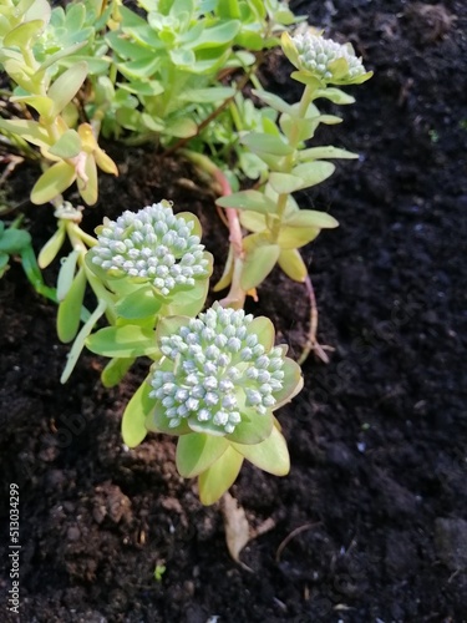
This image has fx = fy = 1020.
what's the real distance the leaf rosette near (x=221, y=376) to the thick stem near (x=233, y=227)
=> roughly 14.2 cm
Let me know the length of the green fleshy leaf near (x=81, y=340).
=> Looks like 3.9 cm.
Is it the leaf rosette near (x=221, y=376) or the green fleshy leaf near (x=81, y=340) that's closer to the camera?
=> It looks like the leaf rosette is nearer.
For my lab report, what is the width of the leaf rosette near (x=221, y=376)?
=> Roughly 5.4 cm.
